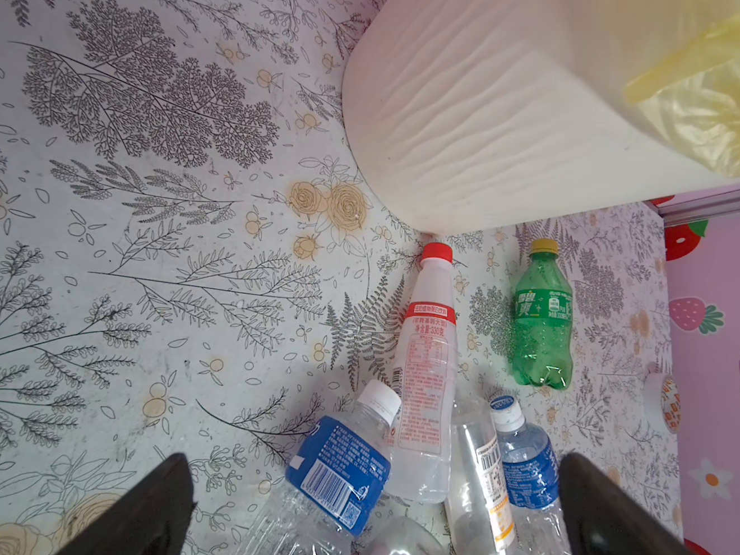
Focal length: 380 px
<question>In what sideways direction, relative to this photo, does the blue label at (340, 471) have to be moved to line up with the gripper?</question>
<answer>right</answer>
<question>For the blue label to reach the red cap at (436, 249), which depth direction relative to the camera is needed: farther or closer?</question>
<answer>farther</answer>
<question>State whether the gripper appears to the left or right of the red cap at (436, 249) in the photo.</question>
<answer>left</answer>
